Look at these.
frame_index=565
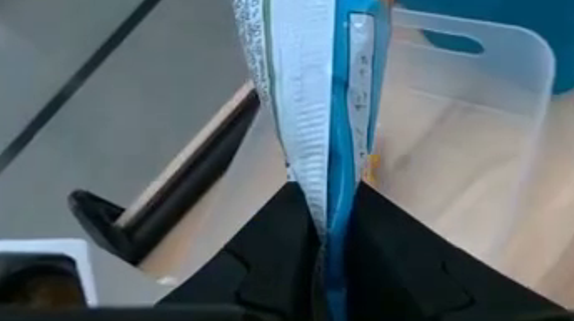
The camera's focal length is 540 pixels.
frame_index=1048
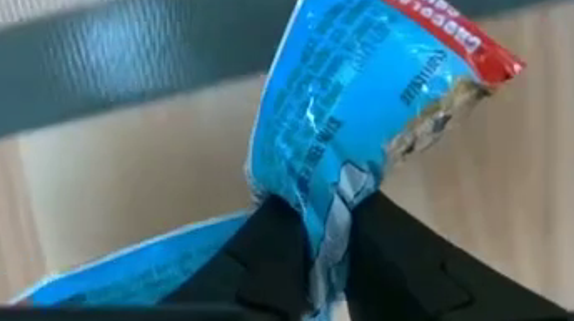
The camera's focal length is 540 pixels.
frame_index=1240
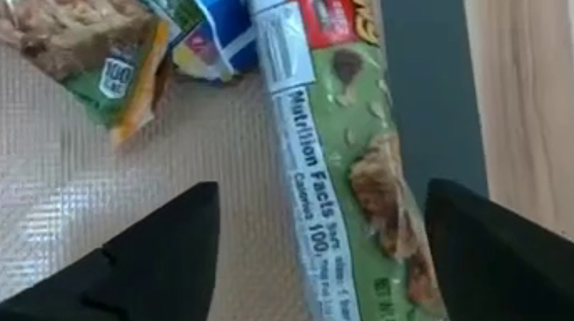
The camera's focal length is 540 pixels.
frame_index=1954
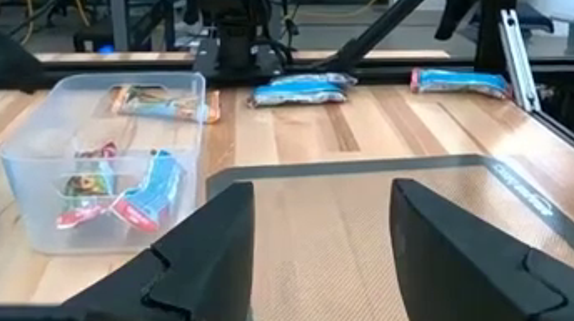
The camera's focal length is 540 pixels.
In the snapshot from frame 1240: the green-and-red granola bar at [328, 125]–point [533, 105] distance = 7 centimetres
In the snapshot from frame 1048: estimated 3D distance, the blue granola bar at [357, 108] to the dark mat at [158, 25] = 6 centimetres
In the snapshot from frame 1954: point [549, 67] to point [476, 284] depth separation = 68 centimetres
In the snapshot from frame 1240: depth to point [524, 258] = 7 centimetres
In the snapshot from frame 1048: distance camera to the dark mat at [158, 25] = 13 centimetres
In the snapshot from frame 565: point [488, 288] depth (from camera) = 7 centimetres
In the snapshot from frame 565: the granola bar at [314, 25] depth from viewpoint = 9 centimetres
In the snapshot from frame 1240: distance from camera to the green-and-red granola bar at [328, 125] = 12 centimetres
